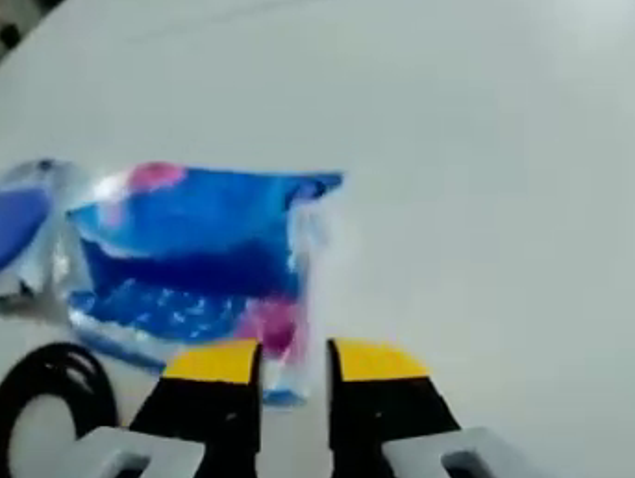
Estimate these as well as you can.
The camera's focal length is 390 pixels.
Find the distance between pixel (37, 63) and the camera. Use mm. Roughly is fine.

439

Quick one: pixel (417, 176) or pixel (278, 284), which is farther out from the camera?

pixel (417, 176)

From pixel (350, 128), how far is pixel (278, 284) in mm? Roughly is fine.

100

